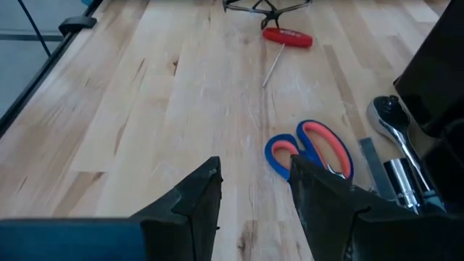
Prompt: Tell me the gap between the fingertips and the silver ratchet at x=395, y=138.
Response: 209 millimeters in a straight line.

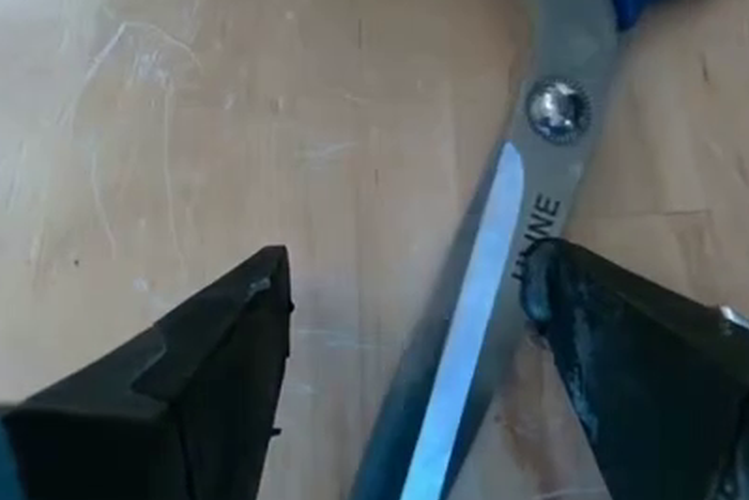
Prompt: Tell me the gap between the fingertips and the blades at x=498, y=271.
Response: 16 millimeters in a straight line.

